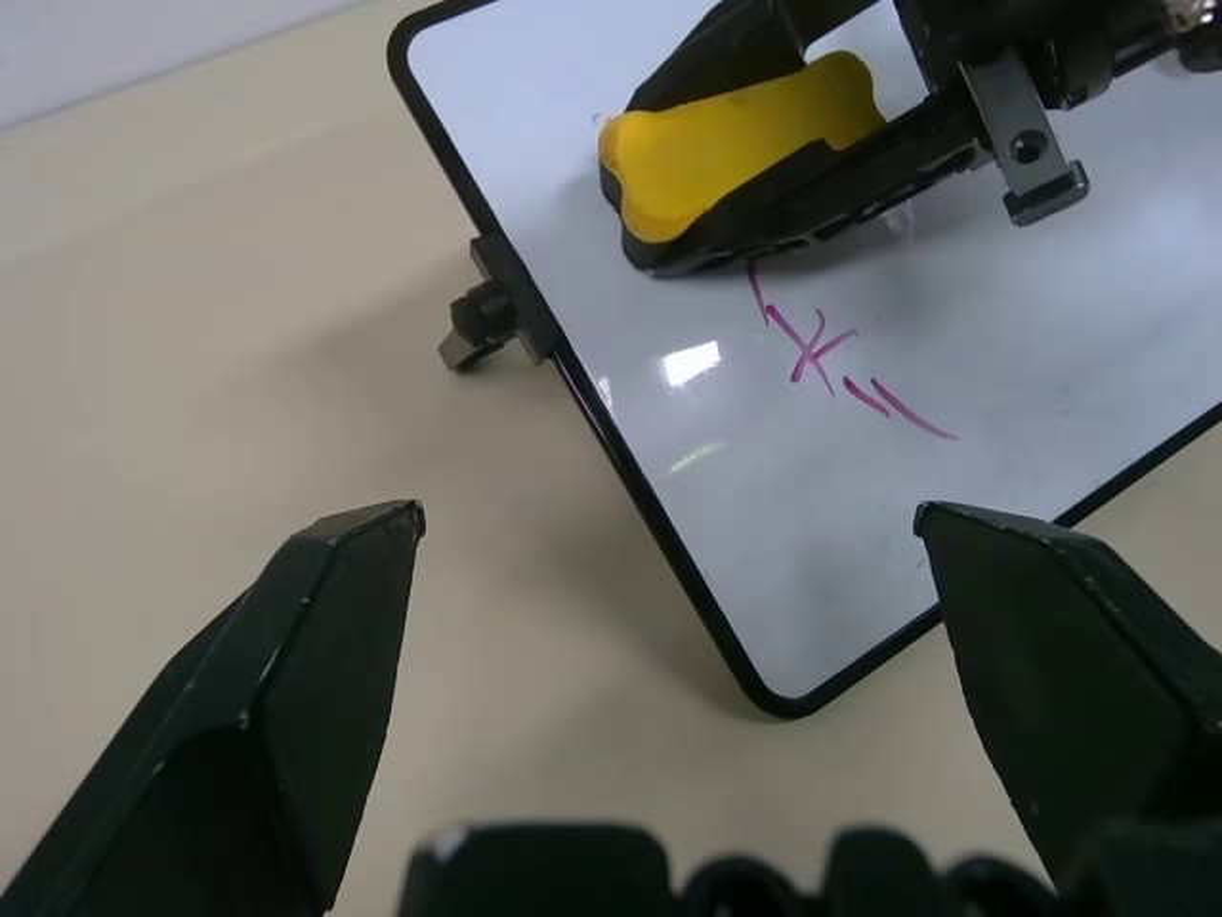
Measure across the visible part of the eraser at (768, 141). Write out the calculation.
Actual size ≈ 6.1 cm
Edge pixels: (619, 185), (877, 109)
Apparent size = √((877 − 619)² + (185 − 109)²) = 269 px
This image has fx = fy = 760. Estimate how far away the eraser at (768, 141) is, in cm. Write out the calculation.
Distance from the camera = focal length × actual size ÷ apparent size = 760 × 6.1 ÷ 269 = 17.2 cm
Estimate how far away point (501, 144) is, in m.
0.183
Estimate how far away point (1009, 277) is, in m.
0.202
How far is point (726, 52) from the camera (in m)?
0.161
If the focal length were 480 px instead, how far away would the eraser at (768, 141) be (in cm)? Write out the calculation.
Distance from the camera = focal length × actual size ÷ apparent size = 480 × 6.1 ÷ 269 = 10.9 cm
